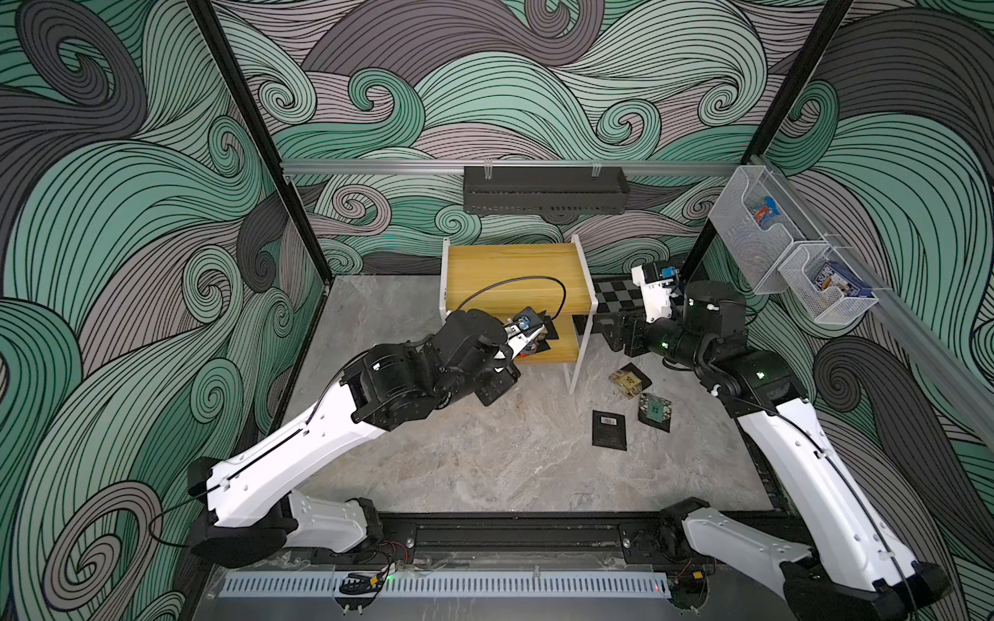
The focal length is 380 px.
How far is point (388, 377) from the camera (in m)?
0.391
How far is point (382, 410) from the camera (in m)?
0.375
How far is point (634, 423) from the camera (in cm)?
91.7
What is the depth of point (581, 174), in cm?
96.6
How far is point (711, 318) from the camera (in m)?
0.475
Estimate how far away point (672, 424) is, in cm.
91.5
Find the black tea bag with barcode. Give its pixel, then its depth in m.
(609, 429), 0.904 m
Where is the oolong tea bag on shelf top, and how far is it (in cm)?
(626, 383), 97.6 cm
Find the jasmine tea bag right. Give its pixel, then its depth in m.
(655, 411), 0.929 m
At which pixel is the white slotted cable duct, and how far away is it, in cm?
(561, 582), 71.0 cm
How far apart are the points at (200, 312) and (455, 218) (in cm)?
66.6
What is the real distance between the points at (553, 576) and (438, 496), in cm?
27.1
